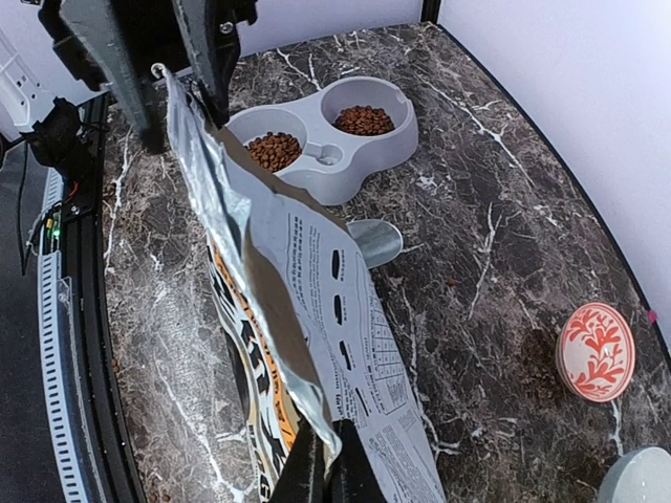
Q: At what distance from the camera does the surface at column 114, row 468 appear? I need it in centimetres. Number only.
A: 32.1
Q: At what distance from the camera does the red patterned bowl @ column 596, row 351 appear? I need it in centimetres. Number only.
A: 34.3
Q: At what distance from the camera does the surface at column 367, row 138 appear? I need it in centimetres. Number only.
A: 44.0
Q: At what distance from the camera does the surface at column 83, row 414 appear? I need it in centimetres. Number only.
A: 34.5
